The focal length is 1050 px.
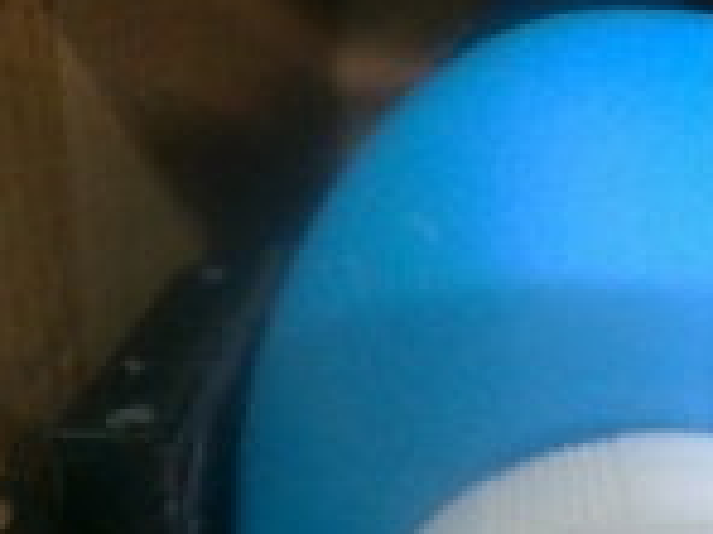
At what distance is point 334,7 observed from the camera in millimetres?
215

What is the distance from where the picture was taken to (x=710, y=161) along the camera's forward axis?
0.191 ft

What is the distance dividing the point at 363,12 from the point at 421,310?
0.167 m

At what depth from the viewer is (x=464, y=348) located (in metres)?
0.061

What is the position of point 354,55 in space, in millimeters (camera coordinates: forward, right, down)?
(223, 0, -45)

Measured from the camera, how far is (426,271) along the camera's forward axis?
0.062m

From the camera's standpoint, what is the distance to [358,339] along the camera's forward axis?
0.212 ft

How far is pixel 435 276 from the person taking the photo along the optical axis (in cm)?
6.1

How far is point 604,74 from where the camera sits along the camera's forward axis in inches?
2.37

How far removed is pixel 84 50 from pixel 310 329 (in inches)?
1.14

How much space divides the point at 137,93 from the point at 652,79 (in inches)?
1.87

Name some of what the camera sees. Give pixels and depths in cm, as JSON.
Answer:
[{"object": "blue bottle", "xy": [628, 372], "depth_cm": 5.8}]

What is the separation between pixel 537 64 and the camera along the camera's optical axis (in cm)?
6.1

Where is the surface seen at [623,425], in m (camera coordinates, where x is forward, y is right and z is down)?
(0.059, 0.015, 0.009)
